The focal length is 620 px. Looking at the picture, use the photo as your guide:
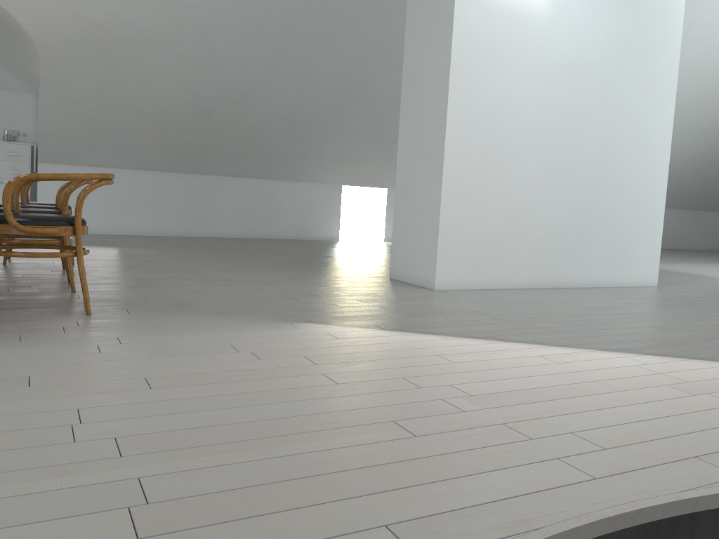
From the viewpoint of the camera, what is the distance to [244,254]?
22.6 ft

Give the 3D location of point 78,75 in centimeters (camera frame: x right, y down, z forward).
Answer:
(-315, -197, 697)

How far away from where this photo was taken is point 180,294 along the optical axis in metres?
3.98

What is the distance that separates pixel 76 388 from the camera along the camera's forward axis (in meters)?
2.03

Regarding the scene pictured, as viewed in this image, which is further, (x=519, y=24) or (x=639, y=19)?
(x=639, y=19)

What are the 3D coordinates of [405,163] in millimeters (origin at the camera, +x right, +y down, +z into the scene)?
(393, -749, 5312)

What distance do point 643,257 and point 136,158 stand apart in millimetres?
6358

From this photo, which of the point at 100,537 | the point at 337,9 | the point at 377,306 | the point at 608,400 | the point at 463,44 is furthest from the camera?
the point at 337,9

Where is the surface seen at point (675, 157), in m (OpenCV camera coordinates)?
(6.03, -1.78, 11.89)

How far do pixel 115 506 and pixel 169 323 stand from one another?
1.87 meters

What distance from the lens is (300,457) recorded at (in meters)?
1.59

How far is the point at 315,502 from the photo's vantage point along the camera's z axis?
1.36 m

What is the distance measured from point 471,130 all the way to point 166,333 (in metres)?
3.01

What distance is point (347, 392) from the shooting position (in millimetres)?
2151

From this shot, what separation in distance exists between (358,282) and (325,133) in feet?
14.0

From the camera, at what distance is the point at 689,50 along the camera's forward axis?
29.9 feet

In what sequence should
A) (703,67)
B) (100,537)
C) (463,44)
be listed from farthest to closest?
(703,67), (463,44), (100,537)

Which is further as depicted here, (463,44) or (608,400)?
(463,44)

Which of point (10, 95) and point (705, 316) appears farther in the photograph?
point (10, 95)

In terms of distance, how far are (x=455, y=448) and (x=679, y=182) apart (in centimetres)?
1300

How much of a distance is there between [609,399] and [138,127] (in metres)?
7.07

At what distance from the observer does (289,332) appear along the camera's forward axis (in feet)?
10.0

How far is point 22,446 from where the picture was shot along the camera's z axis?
1560 mm
